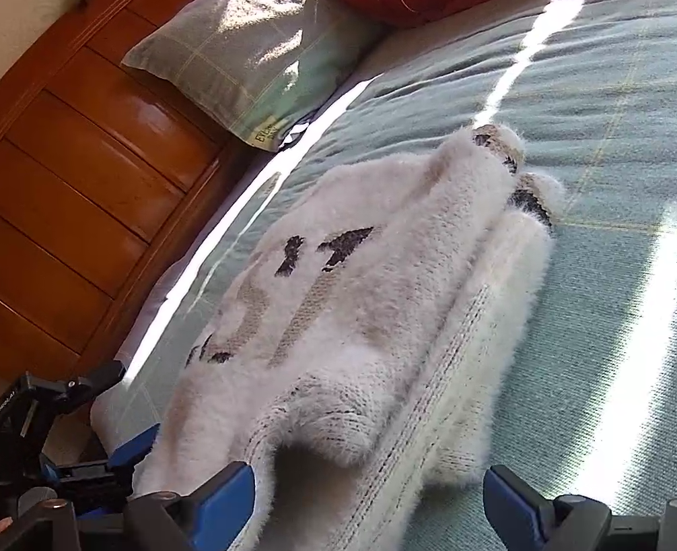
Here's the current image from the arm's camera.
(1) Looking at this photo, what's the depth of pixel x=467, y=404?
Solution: 21.6 centimetres.
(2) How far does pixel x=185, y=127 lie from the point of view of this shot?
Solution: Depth: 96.2 centimetres.
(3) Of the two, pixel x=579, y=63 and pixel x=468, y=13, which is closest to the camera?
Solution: Pixel x=579, y=63 is closer.
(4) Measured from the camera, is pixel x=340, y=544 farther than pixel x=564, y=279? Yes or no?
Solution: No
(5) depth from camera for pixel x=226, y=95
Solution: Looks like 88.6 centimetres.
